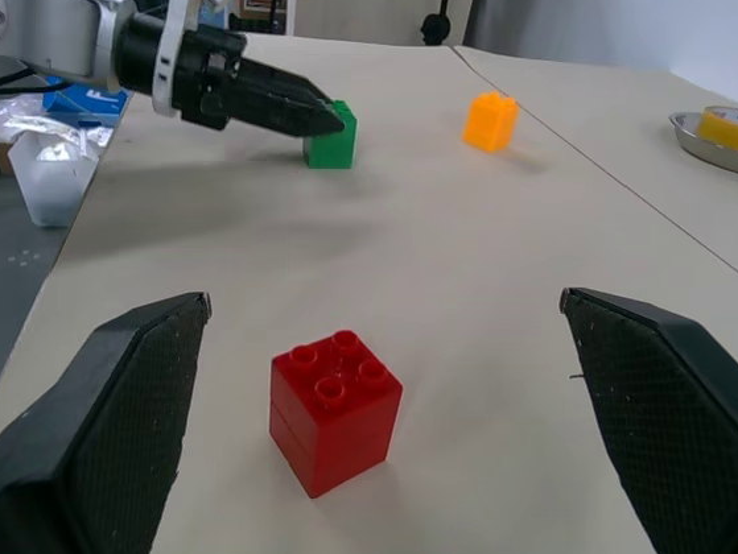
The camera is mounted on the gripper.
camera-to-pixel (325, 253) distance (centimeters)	28.9
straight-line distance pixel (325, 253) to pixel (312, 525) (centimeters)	15.3
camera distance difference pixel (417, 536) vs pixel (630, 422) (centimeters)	8.7
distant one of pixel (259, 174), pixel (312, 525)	pixel (259, 174)
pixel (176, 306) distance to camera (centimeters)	9.1
